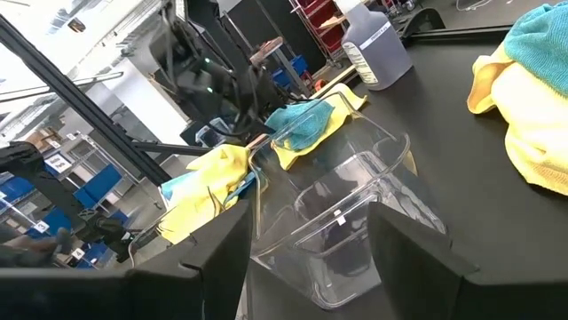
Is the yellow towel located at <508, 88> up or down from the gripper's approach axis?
up
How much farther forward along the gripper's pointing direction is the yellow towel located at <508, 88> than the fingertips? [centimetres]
21.3
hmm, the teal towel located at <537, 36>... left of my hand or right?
right
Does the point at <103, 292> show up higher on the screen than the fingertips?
no
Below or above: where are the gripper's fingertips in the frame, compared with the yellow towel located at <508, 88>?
below
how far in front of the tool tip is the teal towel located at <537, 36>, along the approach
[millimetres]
223
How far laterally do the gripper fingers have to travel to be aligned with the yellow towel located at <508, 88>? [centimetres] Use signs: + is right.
22.6
